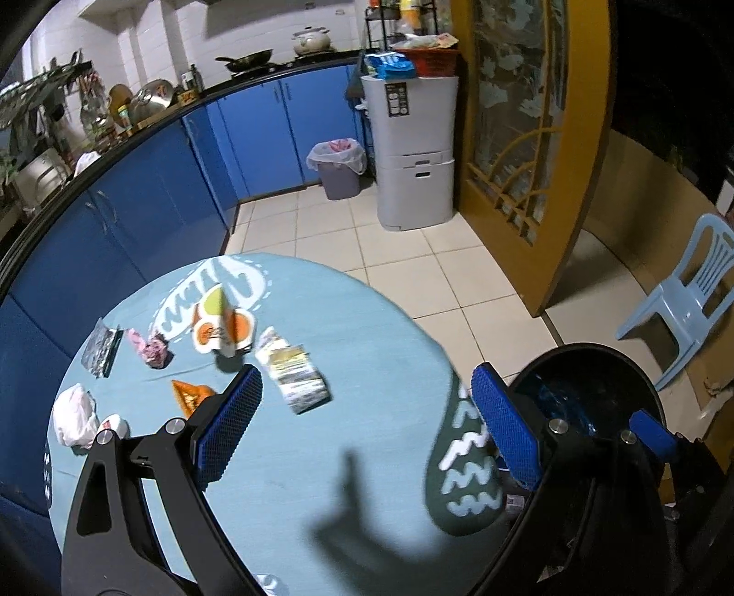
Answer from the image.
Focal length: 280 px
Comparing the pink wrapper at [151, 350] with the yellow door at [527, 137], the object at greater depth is the yellow door.
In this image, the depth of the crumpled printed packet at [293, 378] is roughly 7.6 inches.
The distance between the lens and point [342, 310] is 10.1 inches.
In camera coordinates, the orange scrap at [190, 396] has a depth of 7.8 inches.
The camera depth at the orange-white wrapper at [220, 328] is 8.4 inches.
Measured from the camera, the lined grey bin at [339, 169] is 55.0 inches away.
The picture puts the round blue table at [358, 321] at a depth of 9.7 inches.
